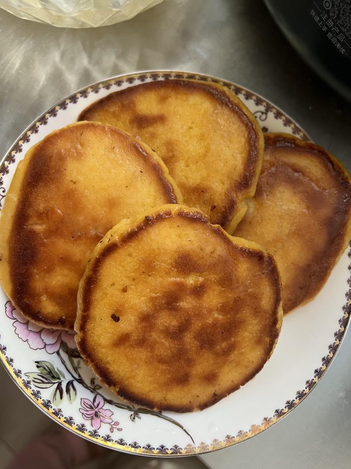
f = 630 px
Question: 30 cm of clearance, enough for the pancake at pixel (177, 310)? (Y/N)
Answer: Y.

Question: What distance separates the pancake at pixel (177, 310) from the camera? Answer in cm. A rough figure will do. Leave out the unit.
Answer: 34

